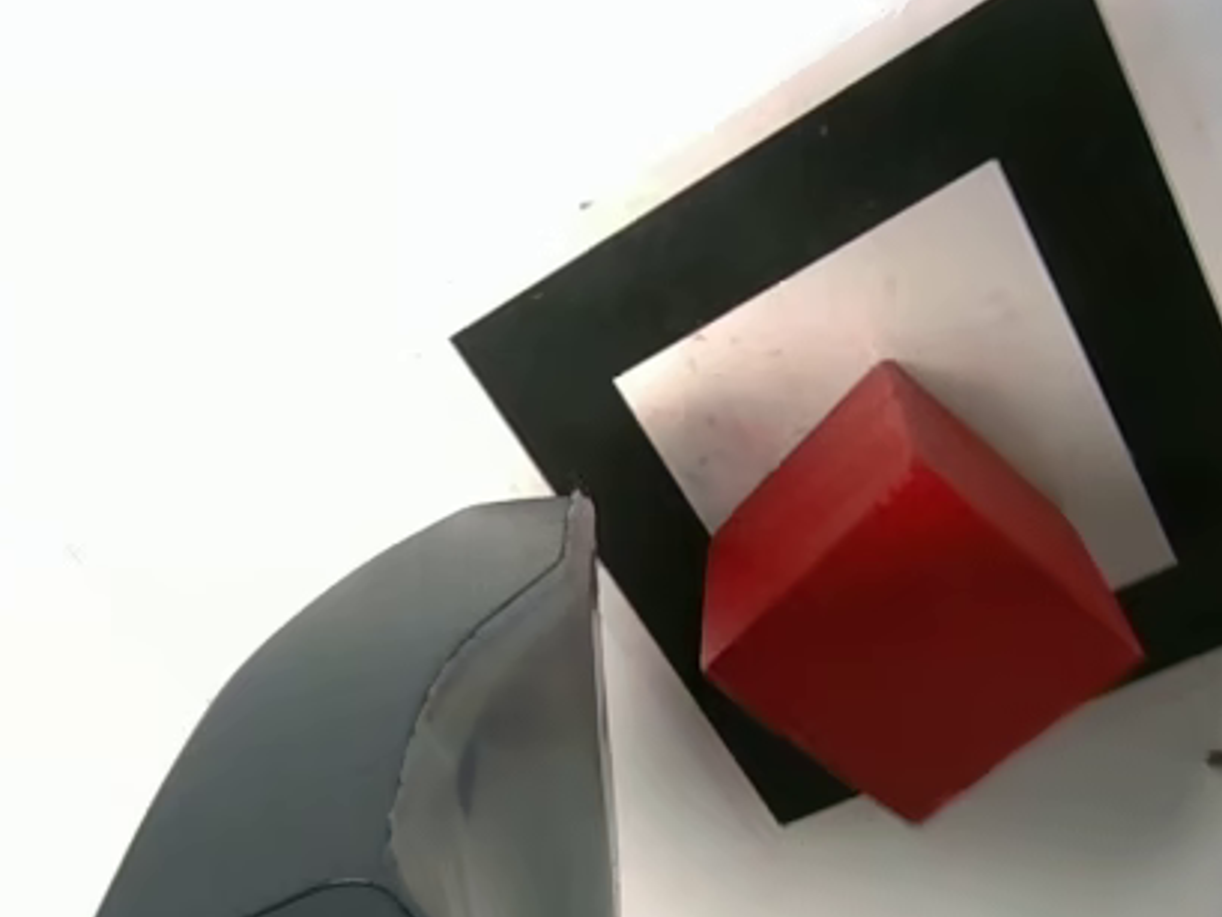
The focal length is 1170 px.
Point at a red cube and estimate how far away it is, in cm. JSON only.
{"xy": [909, 613], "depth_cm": 14.7}
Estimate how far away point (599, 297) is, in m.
0.172
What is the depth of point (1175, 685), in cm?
19.2
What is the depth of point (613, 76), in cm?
15.7
